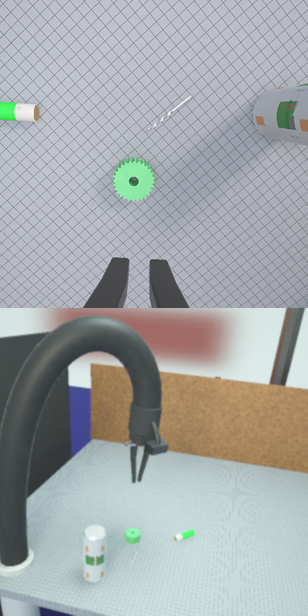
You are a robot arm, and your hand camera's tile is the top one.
- Tell which is farther away: the can at x=303, y=114 or the gear at x=131, y=185. Return JSON.
- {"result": "gear"}
- Need to know the nearer one: the battery at x=4, y=111 or the spot at pixel x=80, y=262. Return JSON.
- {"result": "battery at x=4, y=111"}
- From this vantage point, how far off is the spot at pixel x=132, y=182 in cm? Return JSON.
- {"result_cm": 30.2}
